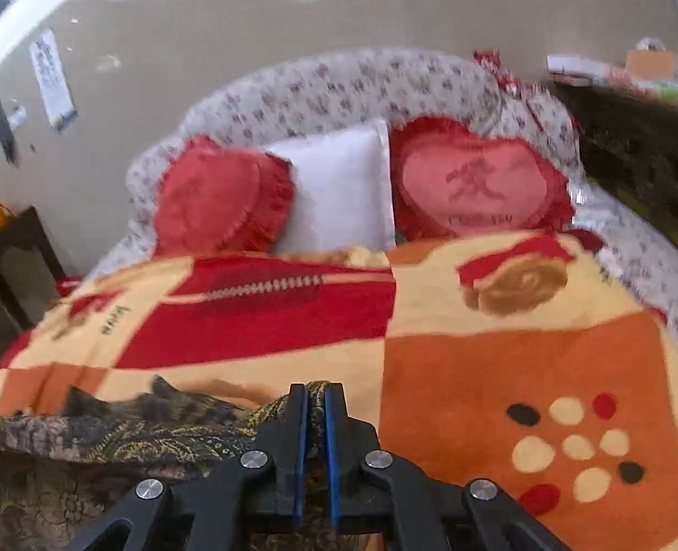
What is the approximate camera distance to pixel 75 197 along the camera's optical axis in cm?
122.1

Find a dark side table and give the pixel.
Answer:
(0, 246)

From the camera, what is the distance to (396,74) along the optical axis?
72.4cm

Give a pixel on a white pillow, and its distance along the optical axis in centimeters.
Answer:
(339, 187), 68.9 centimeters

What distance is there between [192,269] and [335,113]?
522 mm

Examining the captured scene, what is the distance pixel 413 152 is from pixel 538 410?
0.643 meters

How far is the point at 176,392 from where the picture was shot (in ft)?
0.856

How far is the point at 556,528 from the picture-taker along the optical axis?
15.2 cm

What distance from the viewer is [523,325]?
0.296m

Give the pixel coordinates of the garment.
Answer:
(110, 433)

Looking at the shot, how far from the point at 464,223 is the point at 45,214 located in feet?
6.311

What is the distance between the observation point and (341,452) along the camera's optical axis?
3.08 inches

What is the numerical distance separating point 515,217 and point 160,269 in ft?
2.158

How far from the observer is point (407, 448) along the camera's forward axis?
0.715 feet

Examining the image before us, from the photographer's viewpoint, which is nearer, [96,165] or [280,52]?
[280,52]

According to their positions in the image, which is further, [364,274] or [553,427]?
[364,274]

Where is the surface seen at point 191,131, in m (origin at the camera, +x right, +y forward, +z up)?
(-0.408, 0.826, 0.418)

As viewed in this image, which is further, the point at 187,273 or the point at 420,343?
the point at 187,273

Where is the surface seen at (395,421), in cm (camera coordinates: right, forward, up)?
(4.4, 23.3, -10.8)

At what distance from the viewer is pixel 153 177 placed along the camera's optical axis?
846 mm
